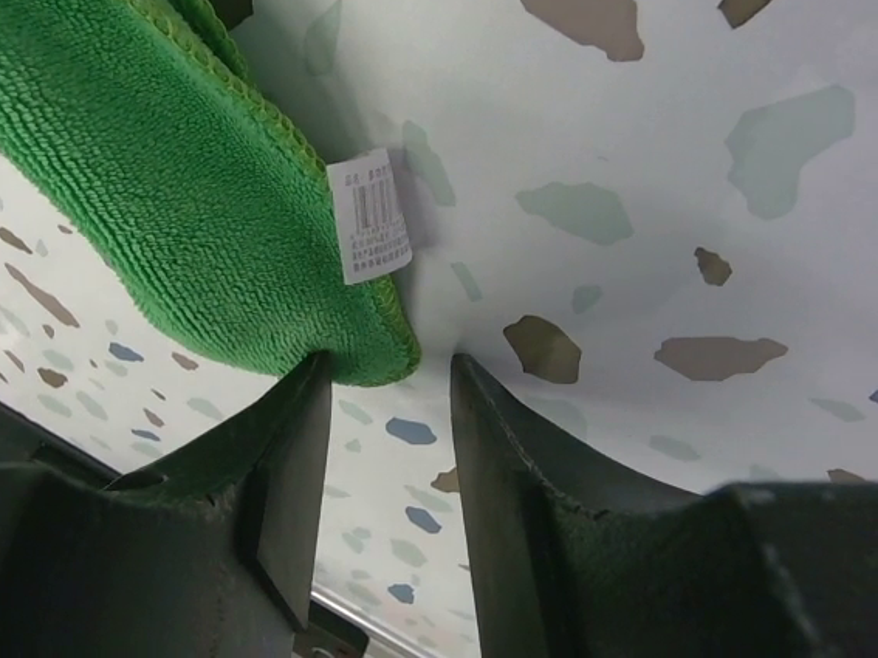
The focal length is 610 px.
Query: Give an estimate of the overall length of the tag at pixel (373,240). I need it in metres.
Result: 0.023m, roughly.
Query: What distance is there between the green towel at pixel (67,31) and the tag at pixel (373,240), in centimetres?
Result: 6.2cm
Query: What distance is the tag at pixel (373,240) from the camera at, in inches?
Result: The camera is 4.7in from the tag at pixel (373,240).
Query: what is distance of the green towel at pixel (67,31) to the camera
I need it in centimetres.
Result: Approximately 9.7cm.
